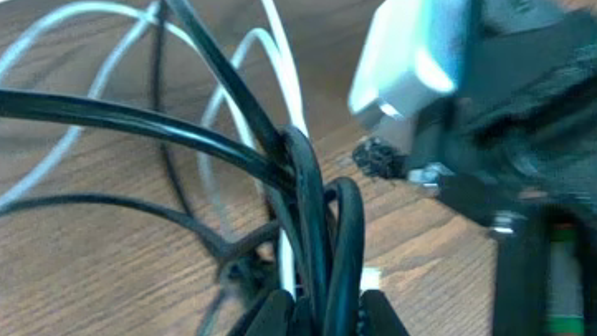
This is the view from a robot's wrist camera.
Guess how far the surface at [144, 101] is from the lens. Approx. 41.7 centimetres.
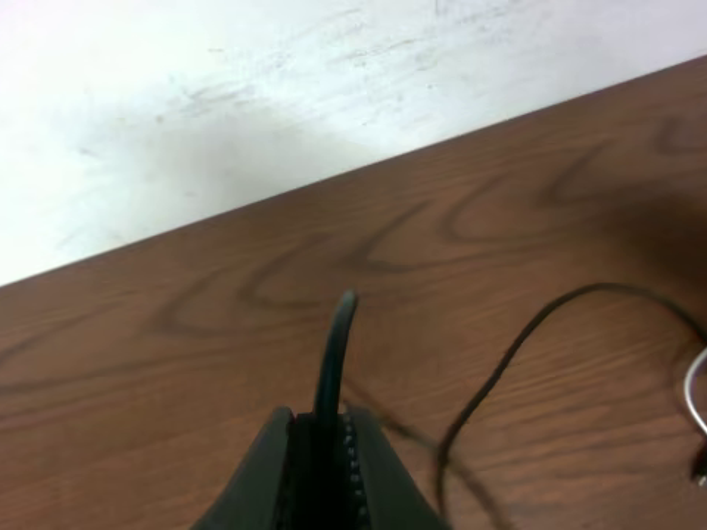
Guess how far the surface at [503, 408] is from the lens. Approx. 39.5 centimetres.
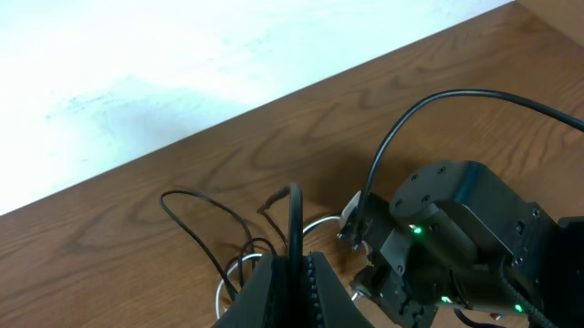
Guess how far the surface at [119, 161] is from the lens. Approx. 48.5 centimetres.
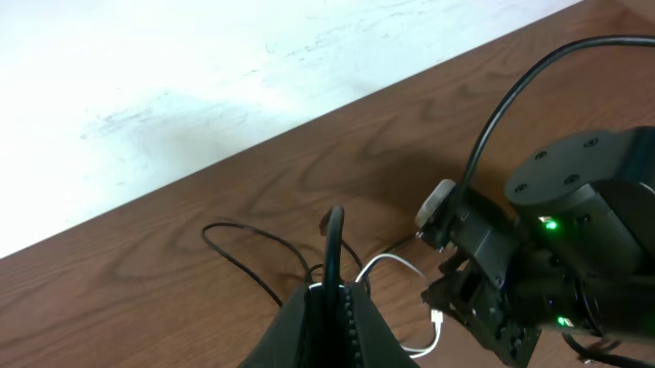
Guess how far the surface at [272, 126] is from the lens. Approx. 52.6 centimetres.
